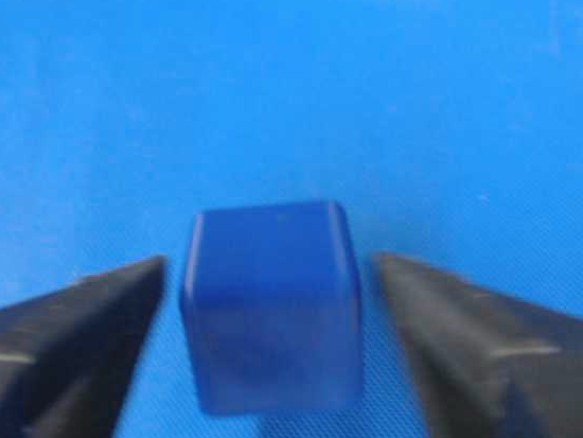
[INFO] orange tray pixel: Orange tray not found
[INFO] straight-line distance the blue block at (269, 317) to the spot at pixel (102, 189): 4.1 inches
